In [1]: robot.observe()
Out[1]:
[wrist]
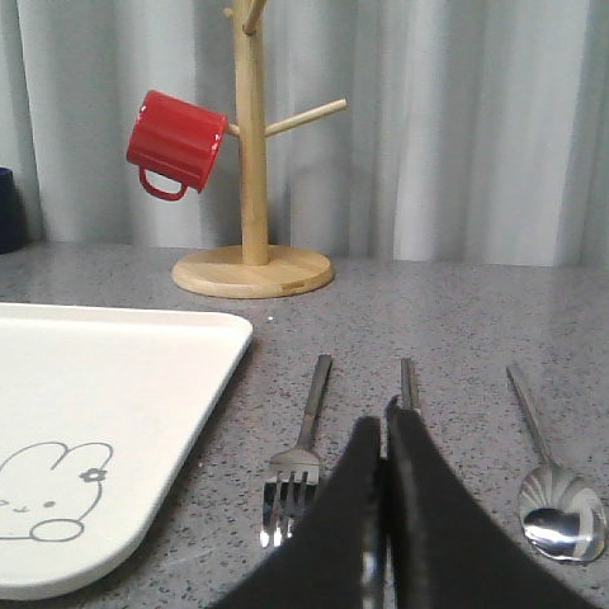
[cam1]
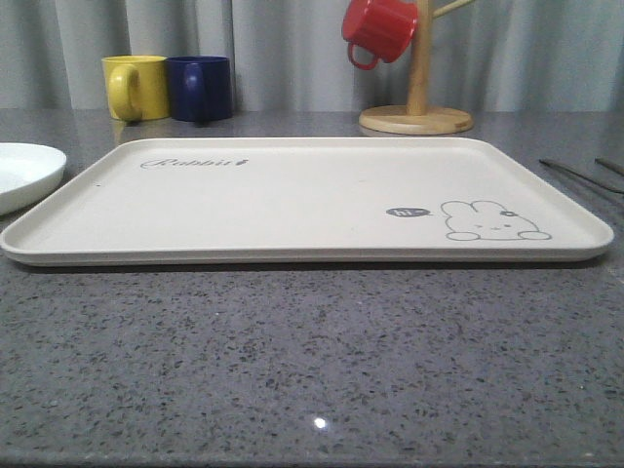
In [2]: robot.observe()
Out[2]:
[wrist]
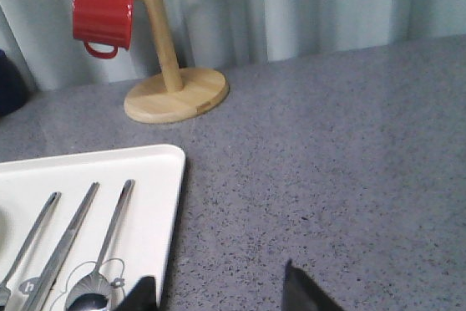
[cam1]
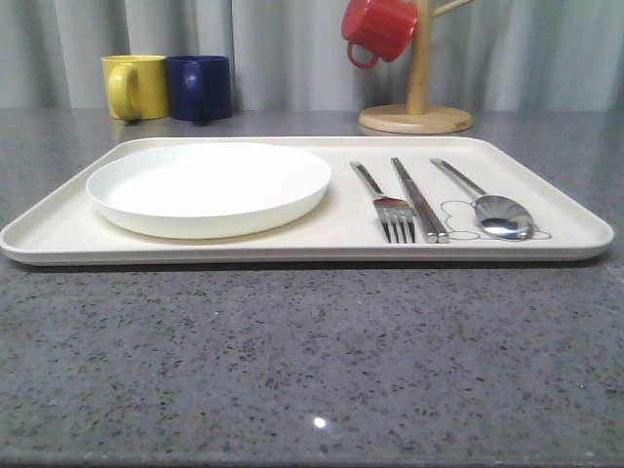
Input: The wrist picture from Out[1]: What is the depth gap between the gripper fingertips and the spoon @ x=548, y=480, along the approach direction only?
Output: Around 15.4 cm to go.
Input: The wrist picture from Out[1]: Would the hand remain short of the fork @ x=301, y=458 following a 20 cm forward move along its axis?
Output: No.
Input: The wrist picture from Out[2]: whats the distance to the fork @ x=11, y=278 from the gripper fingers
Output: roughly 29.8 cm
